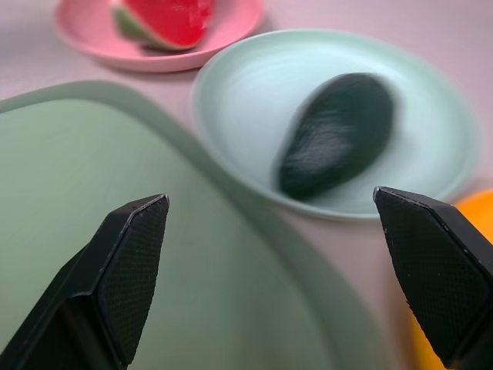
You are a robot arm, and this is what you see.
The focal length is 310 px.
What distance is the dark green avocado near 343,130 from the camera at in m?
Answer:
0.17
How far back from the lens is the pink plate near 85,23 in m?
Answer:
0.29
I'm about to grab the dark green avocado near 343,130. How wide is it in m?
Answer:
0.05
